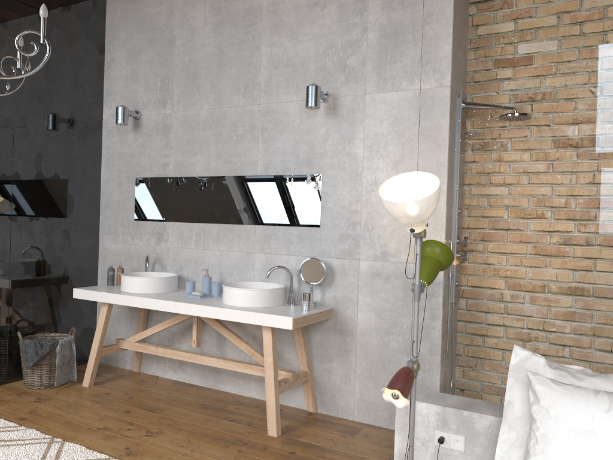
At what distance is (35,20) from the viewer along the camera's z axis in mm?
4265

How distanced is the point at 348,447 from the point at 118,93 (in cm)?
357

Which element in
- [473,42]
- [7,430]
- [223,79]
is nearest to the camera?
[473,42]

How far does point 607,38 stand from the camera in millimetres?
2371

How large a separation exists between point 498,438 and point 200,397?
2.46 meters

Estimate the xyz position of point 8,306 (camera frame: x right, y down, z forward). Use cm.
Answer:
(-233, 60, 415)

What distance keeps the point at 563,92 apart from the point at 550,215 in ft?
1.88

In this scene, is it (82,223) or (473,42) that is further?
(82,223)

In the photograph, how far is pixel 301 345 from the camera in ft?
12.3

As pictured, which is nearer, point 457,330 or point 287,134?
point 457,330

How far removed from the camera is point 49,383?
4.16 meters

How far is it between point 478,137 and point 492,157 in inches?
4.9

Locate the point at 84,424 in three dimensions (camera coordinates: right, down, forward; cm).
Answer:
(-142, 125, 340)

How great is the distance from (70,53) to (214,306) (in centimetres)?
268

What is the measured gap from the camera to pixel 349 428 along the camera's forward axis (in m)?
3.49

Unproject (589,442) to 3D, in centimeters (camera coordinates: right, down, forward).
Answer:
(99, 74, 186)

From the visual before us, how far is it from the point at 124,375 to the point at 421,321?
9.38 feet

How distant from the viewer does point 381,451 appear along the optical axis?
10.3ft

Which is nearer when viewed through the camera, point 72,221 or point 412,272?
point 412,272

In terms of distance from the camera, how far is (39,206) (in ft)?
14.3

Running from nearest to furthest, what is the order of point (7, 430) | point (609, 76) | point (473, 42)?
point (609, 76), point (473, 42), point (7, 430)

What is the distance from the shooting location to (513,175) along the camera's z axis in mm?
2558

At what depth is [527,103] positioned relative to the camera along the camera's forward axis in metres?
2.53
